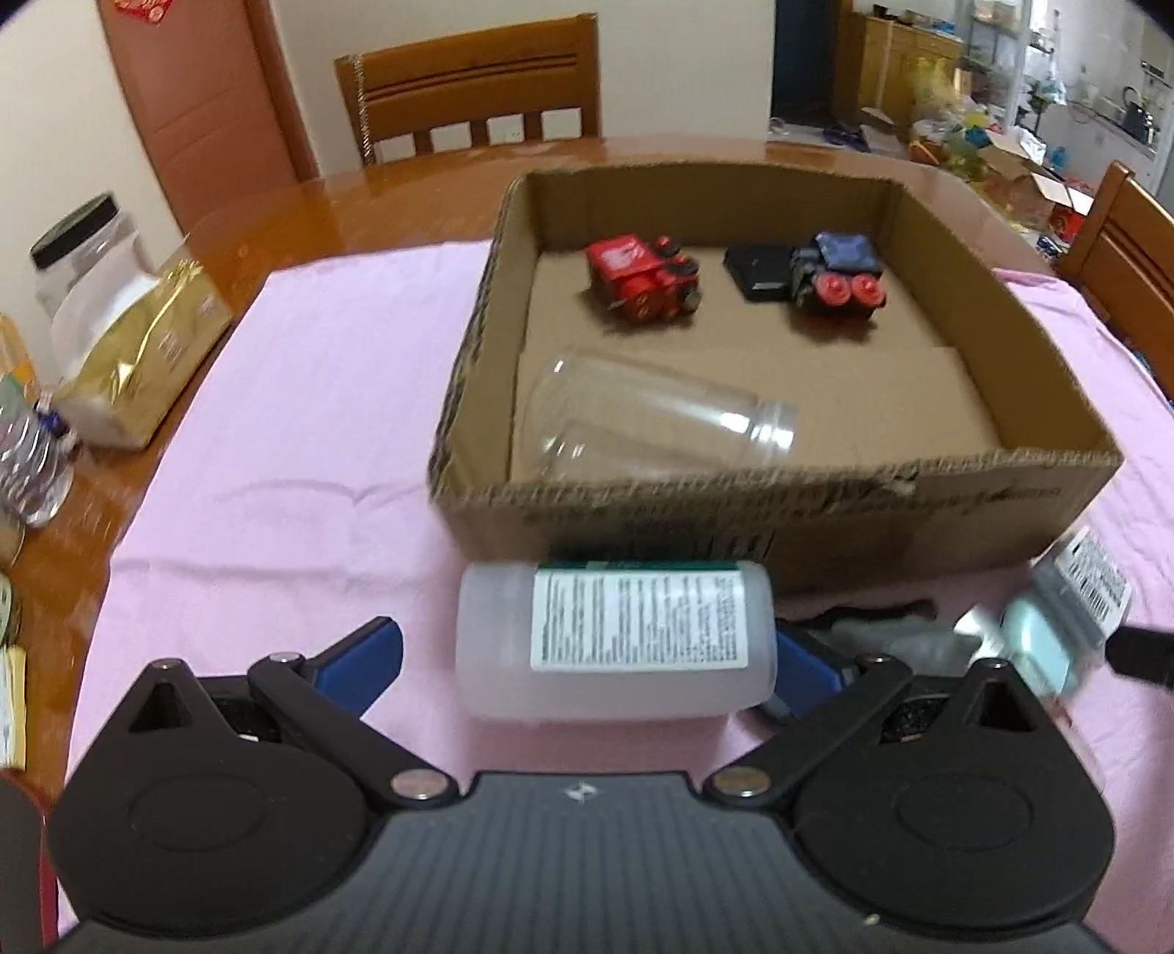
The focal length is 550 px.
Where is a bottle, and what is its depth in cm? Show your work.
Position in the image: (585, 641)
Opposite edges: (616, 562), (616, 720)
Apparent size = 720 - 562 = 158 px
True size ~ 4.1 cm
Distance from the camera = focal length * true size / apparent size = 550 * 4.1 / 158 = 14.3 cm
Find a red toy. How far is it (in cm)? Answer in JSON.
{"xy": [650, 282], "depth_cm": 26.0}
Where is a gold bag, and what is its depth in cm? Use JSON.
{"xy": [140, 365], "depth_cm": 26.5}
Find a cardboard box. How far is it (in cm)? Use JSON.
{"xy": [902, 439], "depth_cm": 22.1}
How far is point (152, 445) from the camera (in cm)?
28.2
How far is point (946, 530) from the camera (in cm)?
15.8
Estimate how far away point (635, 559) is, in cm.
16.4
